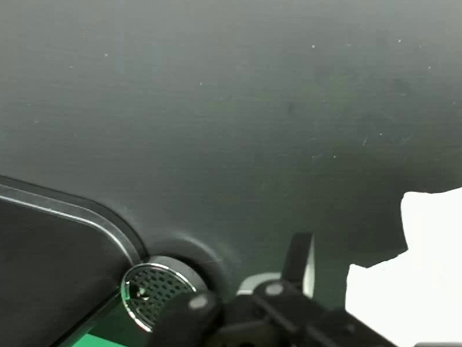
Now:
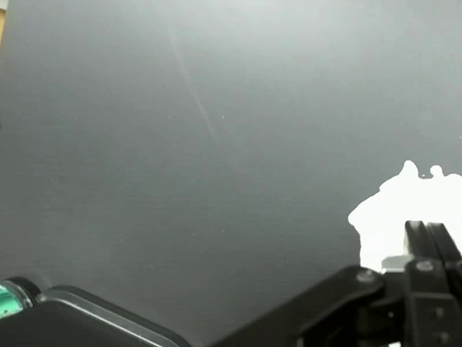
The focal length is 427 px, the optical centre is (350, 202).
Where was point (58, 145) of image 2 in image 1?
out of view
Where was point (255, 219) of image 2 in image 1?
[142, 30]
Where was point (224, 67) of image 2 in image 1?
out of view
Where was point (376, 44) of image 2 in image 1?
out of view
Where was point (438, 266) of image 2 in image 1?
on the gripper
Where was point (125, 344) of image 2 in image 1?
[32, 221]
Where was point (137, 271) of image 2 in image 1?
[18, 131]
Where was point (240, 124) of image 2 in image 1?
out of view
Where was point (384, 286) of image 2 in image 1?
on the gripper
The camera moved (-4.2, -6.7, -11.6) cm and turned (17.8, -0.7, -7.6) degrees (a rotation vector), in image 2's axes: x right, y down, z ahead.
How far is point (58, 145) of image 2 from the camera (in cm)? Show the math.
Same point in image 1: out of view, so can't triangulate
Estimated depth ≈ 55.2 cm
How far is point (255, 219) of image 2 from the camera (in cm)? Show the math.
Same point in image 1: (142, 30)
Lens distortion: small
With the camera's turn undone = (142, 30) rotated by (-17.8, 0.7, 7.6) degrees = (178, 148)
Shift in x = 178 - 255 = -77 px
Pixels from centre = 178 - 350 = -172 px
Depth = (focal length * move right - pixels from centre * move ahead) / shift = (427 * (-4.2) - (-172) * (-11.6)) / (-77) = (-1793.4 - 1995.2) / (-77) = -3788.6 / (-77) = 49.2 cm
